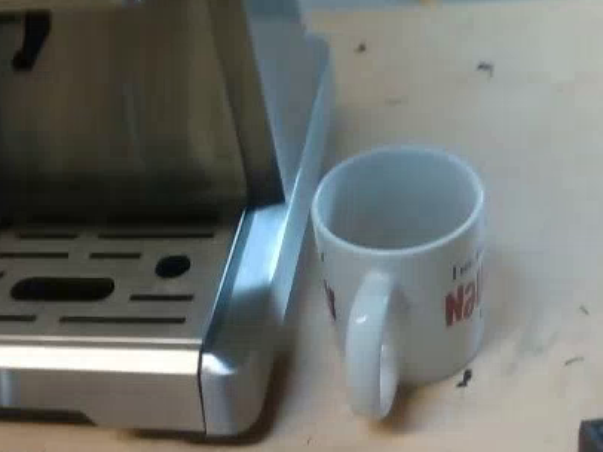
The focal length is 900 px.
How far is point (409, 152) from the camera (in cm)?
45.4
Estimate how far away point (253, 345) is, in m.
0.435
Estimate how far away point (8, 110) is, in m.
0.492
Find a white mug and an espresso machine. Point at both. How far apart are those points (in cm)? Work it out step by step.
White mug: at (398, 210), depth ≈ 47.0 cm
Espresso machine: at (69, 122), depth ≈ 49.1 cm
Offset in the image plane ≈ 18.2 cm
Depth offset = 49.1 - 47.0 = 2.1 cm
Distance = √(offset in the image plane² + depth offset²) = √(18.2² + 2.1²) = 18.3 cm
